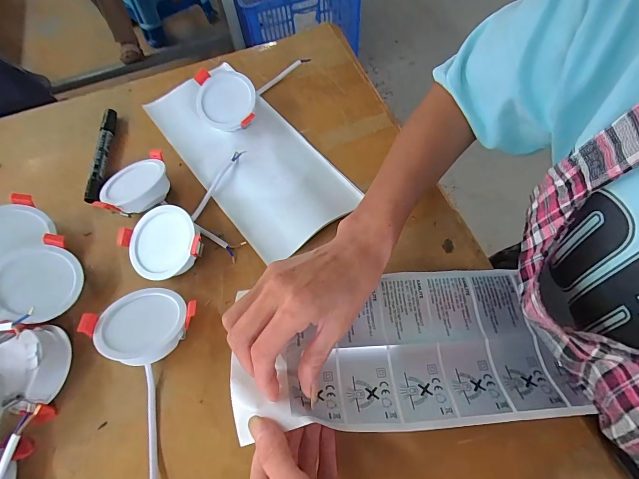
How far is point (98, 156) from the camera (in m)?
0.41
